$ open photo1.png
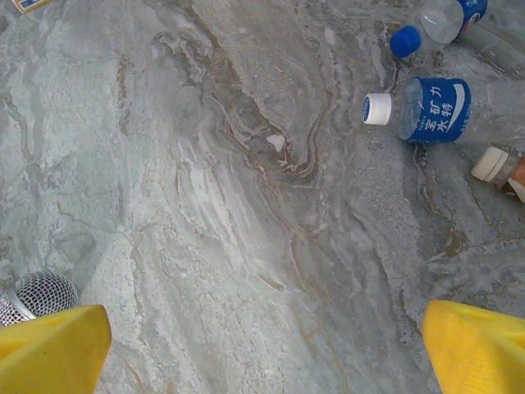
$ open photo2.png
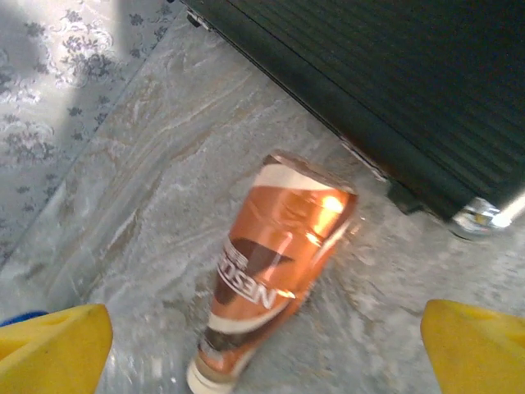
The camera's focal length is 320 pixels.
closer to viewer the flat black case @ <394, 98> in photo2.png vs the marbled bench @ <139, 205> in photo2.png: The flat black case
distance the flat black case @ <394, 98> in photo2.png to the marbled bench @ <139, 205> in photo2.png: 23.8 cm
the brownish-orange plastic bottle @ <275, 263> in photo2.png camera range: 16.3 cm
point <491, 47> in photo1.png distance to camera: 40.6 cm
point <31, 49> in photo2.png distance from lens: 27.7 cm
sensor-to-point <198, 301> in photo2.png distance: 25.1 cm
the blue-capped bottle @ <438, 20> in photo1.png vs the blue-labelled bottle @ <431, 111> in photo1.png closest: The blue-labelled bottle
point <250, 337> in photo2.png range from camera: 18.6 cm
